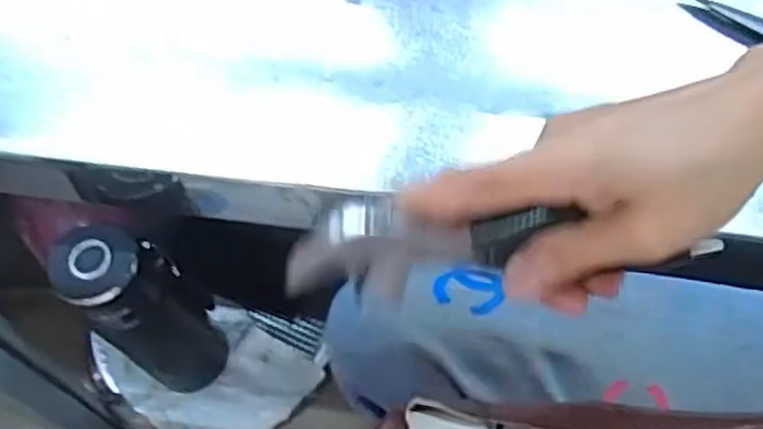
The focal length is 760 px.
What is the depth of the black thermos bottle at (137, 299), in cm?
66.2
